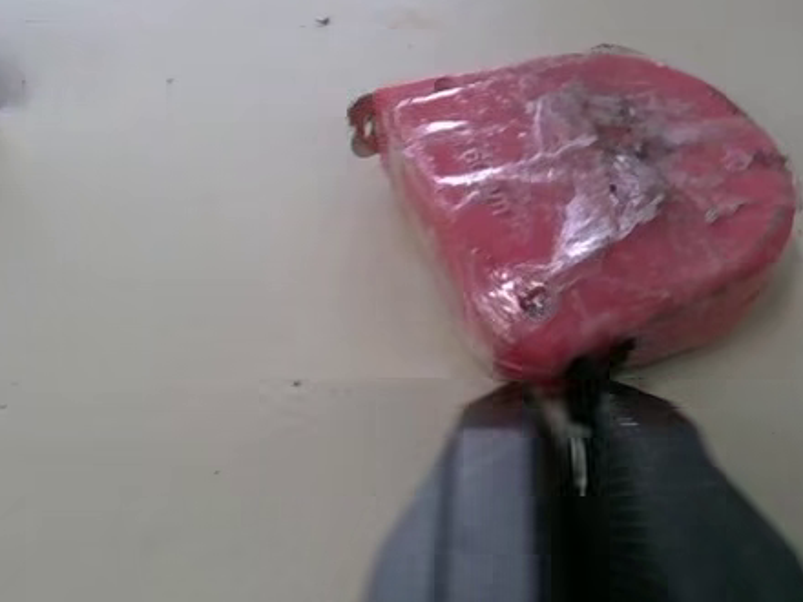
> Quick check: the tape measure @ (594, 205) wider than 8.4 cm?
no
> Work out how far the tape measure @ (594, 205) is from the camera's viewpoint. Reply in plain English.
The distance from the camera to the tape measure @ (594, 205) is 9.5 cm.
